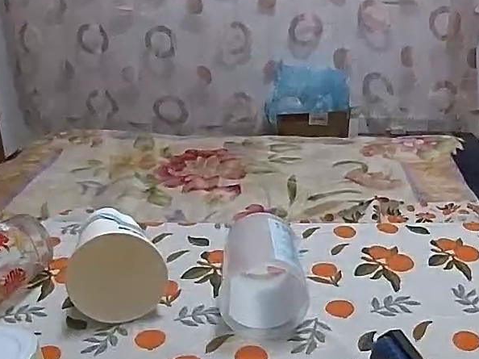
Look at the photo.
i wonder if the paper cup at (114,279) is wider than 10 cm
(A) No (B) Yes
A

